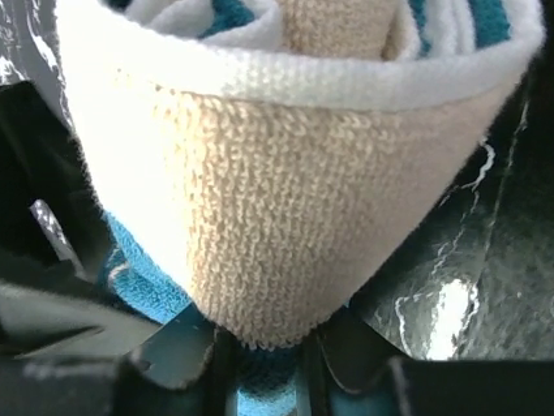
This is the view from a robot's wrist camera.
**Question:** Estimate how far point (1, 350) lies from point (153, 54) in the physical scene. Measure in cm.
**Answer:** 16.0 centimeters

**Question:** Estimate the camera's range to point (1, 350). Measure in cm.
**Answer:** 17.9 centimeters

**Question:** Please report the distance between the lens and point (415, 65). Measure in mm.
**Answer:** 61 millimeters

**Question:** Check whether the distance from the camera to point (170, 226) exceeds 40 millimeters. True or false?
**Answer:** true

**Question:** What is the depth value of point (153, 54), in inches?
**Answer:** 2.4 inches

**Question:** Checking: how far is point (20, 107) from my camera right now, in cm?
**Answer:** 20.4 centimeters

